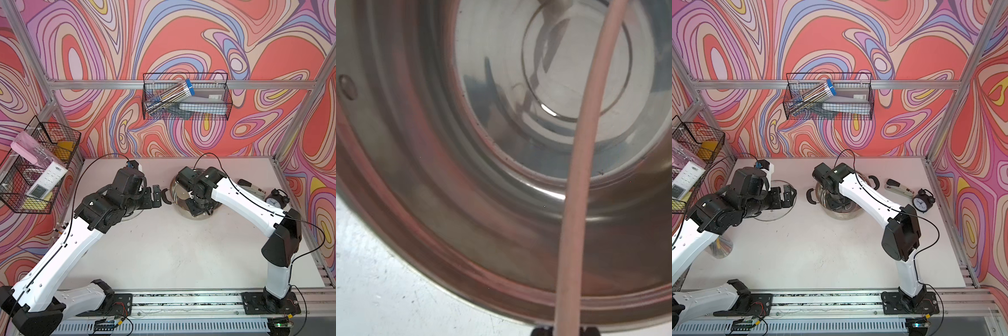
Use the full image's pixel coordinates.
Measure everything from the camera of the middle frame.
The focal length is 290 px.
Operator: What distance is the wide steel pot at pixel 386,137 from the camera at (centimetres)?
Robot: The depth is 15.1cm.
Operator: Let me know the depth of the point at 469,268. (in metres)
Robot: About 0.133m.
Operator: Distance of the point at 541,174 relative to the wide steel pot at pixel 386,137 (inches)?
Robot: It comes to 4.7in.
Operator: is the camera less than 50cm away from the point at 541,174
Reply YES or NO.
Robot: YES
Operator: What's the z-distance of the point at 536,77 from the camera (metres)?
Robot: Somewhere near 0.222m.
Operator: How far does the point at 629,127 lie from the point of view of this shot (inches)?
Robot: It's about 8.9in away.
